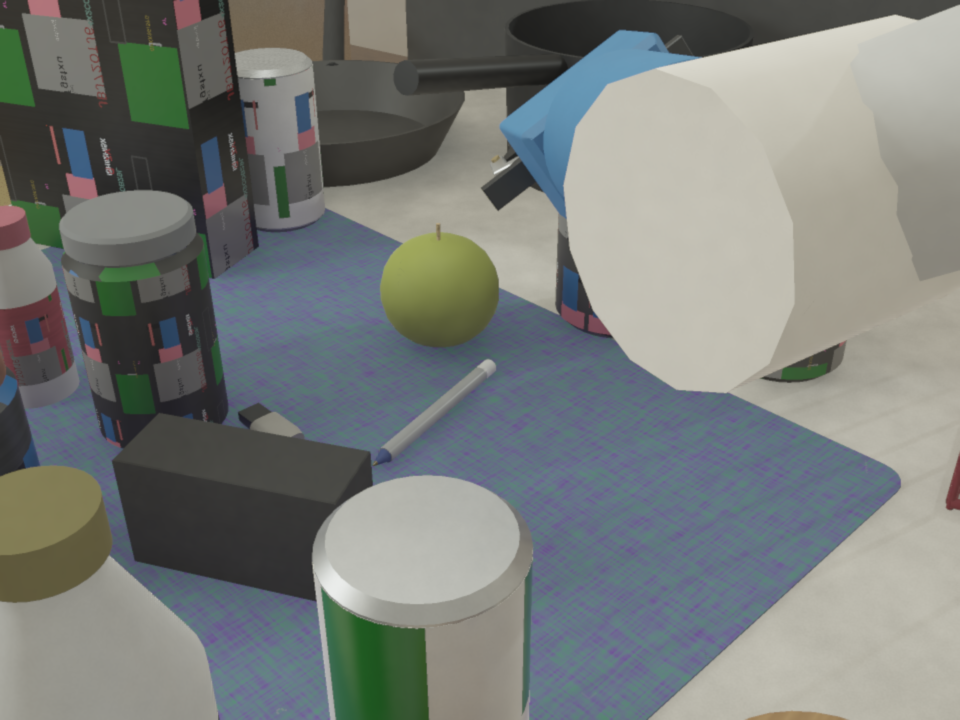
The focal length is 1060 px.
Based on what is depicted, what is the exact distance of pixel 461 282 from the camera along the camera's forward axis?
613mm

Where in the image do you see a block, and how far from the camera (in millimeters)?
(233, 500), 448 millimeters

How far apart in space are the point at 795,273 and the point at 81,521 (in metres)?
0.173

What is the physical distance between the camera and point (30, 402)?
595mm

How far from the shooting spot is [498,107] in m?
1.054

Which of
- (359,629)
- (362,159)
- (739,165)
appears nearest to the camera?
(739,165)

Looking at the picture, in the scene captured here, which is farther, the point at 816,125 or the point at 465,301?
the point at 465,301

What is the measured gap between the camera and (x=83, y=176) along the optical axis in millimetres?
733

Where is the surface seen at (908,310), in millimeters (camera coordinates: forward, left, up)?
(322, -129, 15)

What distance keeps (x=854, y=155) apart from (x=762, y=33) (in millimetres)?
716

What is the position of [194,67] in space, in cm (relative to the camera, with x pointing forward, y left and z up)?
(66.7, 17.9, 18.3)

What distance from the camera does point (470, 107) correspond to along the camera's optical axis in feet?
3.461

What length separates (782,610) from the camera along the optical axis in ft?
1.513

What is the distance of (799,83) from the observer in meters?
0.273

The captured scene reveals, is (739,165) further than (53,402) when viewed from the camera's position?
No

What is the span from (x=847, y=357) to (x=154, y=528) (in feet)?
1.346

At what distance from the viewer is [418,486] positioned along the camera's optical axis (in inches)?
13.29

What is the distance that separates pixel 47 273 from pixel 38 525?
38.9cm

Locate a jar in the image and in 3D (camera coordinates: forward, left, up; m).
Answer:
[143, 311], at (0.511, 0.161, 0.023)
